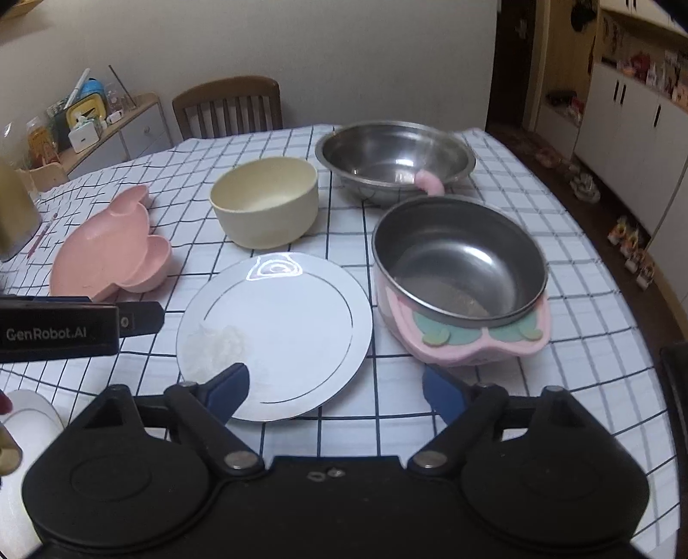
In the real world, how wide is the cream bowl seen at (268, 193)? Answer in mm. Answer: 99 millimetres
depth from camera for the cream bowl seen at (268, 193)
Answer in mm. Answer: 355 millimetres
